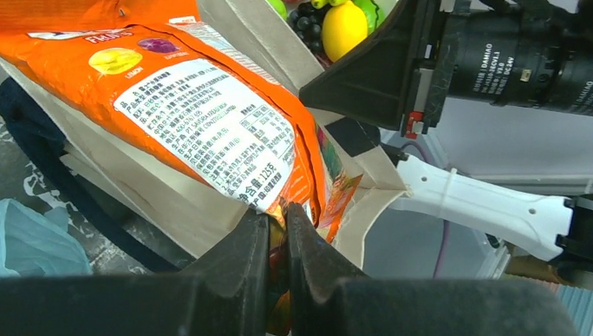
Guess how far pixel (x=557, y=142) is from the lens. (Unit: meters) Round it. The estimated depth of pixel (x=557, y=142) from the camera is 0.65 m.
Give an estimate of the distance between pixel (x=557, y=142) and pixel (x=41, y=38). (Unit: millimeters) Straight-line distance, pixel (x=557, y=142) to pixel (x=41, y=38): 747 mm.
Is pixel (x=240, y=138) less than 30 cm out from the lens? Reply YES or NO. YES
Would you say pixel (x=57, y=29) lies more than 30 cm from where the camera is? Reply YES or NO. NO
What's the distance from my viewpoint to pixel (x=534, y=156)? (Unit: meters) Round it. The camera sees pixel (x=534, y=156) at a depth of 0.69 m.
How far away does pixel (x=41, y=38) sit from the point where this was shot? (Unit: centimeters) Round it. From the viewpoint of this photo, pixel (x=41, y=38) is 13 cm away.
